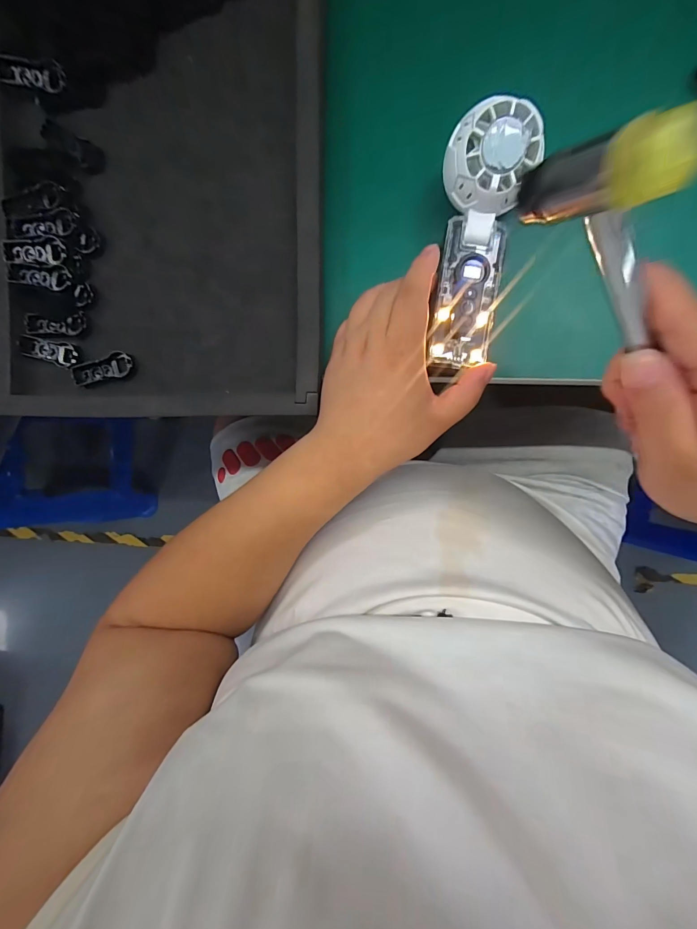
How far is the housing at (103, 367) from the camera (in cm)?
30.9
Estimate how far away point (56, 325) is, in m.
0.313
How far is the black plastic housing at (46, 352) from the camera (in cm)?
31.7
